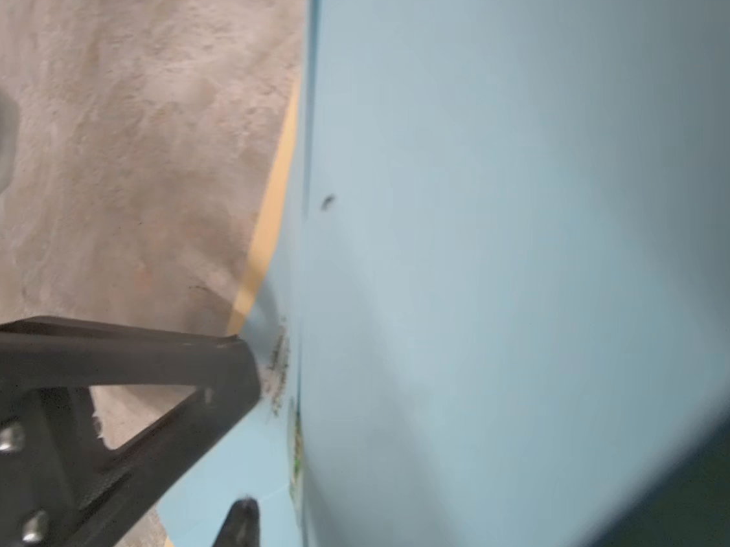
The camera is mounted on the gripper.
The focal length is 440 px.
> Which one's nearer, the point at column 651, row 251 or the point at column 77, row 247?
Of the point at column 651, row 251 and the point at column 77, row 247, the shallower in depth is the point at column 651, row 251.
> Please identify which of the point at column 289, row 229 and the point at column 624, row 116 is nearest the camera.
Looking at the point at column 289, row 229 and the point at column 624, row 116, the camera sits closer to the point at column 624, row 116.
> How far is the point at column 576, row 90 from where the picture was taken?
From the viewpoint of this photo, the point at column 576, row 90 is 9.9 cm away.
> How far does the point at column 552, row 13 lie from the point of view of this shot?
The distance from the camera to the point at column 552, row 13 is 9.9 cm.
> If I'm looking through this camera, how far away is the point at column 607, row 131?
The point at column 607, row 131 has a depth from the camera of 9.8 cm.
